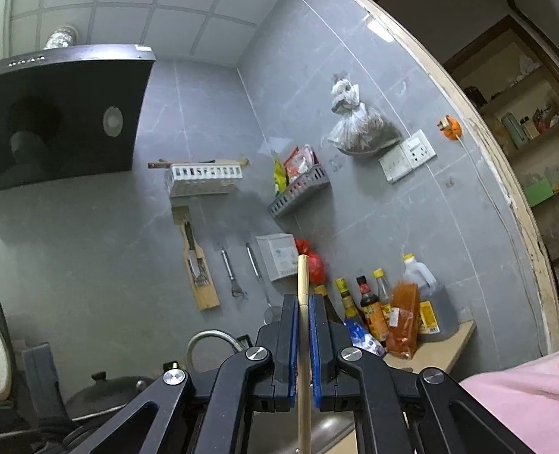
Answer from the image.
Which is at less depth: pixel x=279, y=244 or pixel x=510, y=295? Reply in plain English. Should be pixel x=510, y=295.
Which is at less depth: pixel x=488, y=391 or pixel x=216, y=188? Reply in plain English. Should be pixel x=488, y=391.
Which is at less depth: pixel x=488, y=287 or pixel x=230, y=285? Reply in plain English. Should be pixel x=488, y=287.
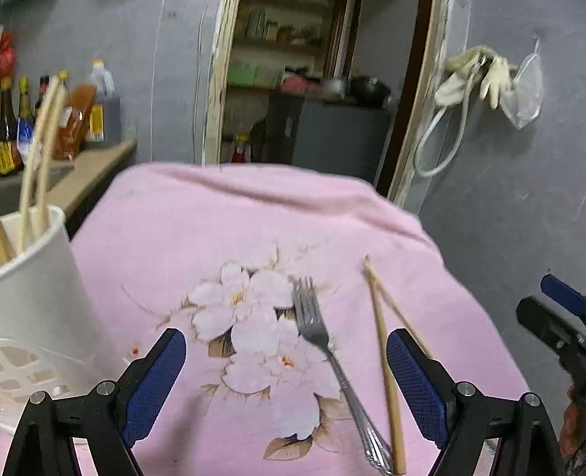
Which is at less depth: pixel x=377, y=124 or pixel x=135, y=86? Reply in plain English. Should be pixel x=135, y=86.
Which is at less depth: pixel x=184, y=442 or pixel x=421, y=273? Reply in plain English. Should be pixel x=184, y=442.
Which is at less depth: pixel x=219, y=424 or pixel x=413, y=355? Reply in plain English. Should be pixel x=413, y=355.
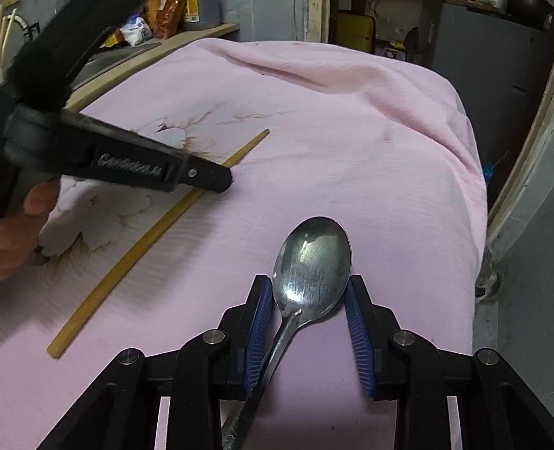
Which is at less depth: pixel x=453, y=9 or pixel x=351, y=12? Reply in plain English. Should be pixel x=453, y=9.
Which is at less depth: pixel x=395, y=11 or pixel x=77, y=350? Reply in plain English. Should be pixel x=77, y=350.
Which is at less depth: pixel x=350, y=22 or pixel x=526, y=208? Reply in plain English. Should be pixel x=526, y=208.
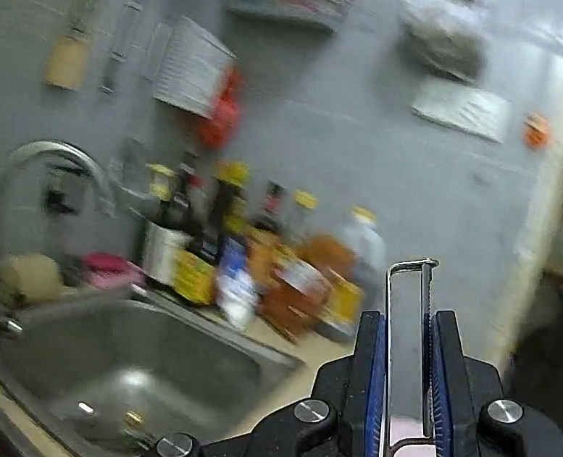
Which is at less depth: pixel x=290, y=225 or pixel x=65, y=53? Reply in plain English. Should be pixel x=65, y=53.
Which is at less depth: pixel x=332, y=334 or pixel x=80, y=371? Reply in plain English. Should be pixel x=80, y=371.
